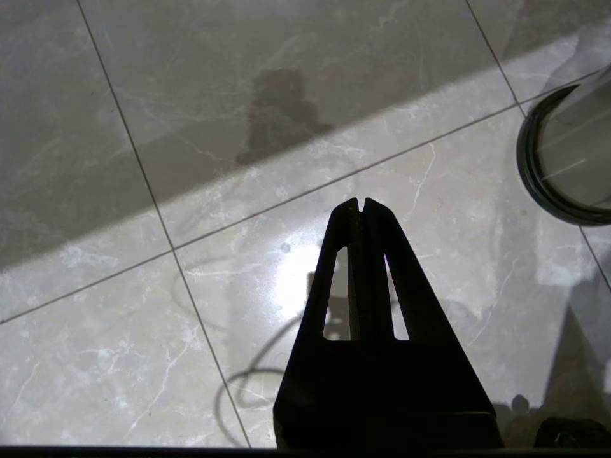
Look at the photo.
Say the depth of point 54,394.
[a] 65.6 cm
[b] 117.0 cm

[a] 65.6 cm

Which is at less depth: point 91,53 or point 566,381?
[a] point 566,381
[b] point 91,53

[a] point 566,381

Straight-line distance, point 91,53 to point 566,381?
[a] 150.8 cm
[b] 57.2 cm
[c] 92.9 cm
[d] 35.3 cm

[c] 92.9 cm

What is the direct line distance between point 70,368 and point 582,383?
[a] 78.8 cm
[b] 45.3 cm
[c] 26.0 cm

[a] 78.8 cm

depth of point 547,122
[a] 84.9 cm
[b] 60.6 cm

[b] 60.6 cm

